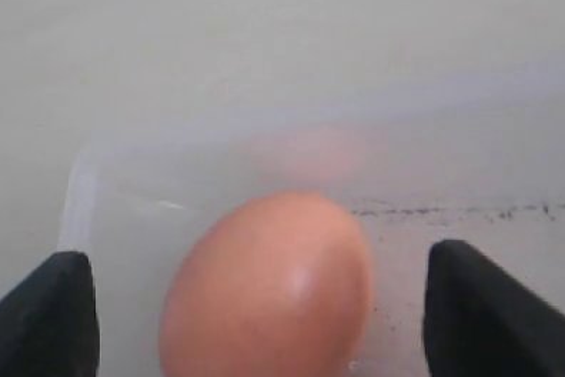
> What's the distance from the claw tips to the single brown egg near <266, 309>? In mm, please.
26
